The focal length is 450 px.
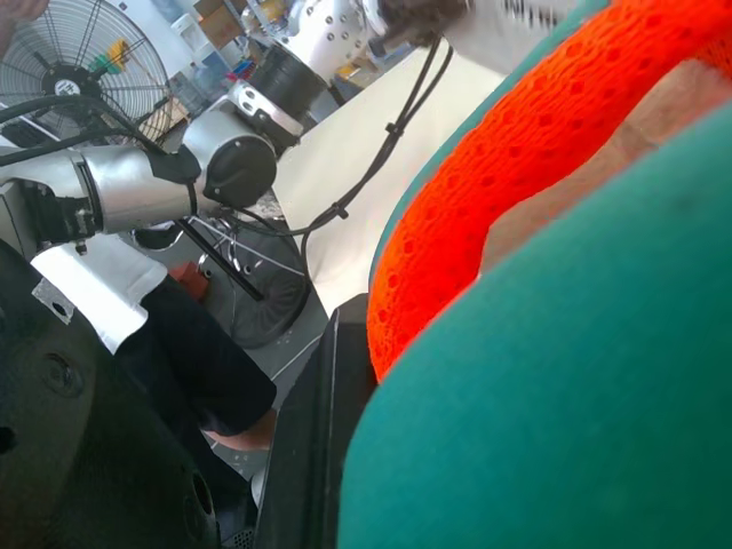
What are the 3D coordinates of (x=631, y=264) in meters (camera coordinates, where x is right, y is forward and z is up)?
(0.033, 0.054, 0.001)

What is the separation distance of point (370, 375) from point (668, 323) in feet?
0.126

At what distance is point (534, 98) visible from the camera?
64mm

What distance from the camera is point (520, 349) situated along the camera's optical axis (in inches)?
2.15

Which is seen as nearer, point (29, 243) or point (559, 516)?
point (559, 516)

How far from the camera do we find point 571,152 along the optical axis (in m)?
0.066

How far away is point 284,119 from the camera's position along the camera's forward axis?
1.209ft

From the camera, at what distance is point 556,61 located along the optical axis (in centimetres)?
6.4

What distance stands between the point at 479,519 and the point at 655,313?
3.2 centimetres

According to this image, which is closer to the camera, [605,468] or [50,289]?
[605,468]

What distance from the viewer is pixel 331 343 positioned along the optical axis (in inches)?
2.88

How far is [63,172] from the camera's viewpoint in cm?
31.0

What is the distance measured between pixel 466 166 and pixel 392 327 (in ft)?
0.085

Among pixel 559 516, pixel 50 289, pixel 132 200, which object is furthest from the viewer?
pixel 132 200

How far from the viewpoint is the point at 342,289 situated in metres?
0.425

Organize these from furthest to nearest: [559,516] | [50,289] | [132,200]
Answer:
[132,200] → [50,289] → [559,516]

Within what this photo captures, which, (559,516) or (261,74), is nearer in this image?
(559,516)

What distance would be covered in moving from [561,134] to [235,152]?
0.326 meters

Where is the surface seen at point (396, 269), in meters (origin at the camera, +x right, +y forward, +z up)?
(0.005, 0.066, 0.001)

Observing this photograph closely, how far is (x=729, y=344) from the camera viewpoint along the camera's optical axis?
0.050 metres

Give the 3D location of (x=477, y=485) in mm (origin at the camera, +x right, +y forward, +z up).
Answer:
(13, 51, -24)

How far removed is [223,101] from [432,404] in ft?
1.211

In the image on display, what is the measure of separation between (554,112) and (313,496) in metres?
0.064
